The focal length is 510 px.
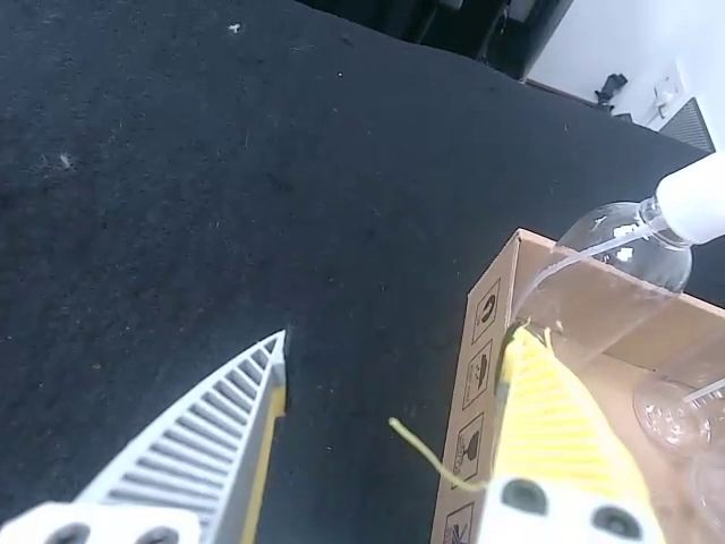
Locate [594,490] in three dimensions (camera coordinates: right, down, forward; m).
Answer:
(0.038, 0.035, 0.081)

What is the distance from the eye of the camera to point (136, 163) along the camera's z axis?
25.8 centimetres

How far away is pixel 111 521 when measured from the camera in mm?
70

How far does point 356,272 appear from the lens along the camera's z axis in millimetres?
252

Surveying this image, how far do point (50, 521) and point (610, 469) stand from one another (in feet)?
0.278

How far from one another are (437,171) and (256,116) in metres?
0.112

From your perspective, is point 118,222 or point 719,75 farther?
point 719,75

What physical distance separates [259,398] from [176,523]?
3.3cm

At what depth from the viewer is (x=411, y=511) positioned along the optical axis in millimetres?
195

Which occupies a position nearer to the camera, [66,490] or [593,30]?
[66,490]

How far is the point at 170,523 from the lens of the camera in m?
0.071

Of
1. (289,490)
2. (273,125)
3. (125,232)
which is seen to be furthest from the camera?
(273,125)

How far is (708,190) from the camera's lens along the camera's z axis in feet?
0.472

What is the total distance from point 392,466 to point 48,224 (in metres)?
0.178

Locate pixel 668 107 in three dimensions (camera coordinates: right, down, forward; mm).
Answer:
(917, -451, 1478)

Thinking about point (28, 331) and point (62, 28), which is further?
point (62, 28)

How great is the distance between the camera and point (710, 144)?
1.235 meters

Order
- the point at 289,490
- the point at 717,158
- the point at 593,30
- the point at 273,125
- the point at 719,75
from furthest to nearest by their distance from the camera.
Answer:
the point at 593,30 → the point at 719,75 → the point at 273,125 → the point at 289,490 → the point at 717,158

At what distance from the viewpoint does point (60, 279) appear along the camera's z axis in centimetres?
21.3

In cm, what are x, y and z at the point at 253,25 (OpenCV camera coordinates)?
(-6.5, -16.4, 35.5)

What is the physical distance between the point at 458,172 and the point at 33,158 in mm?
228

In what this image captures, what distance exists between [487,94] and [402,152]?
10.7 centimetres

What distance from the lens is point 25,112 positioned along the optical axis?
26.0cm
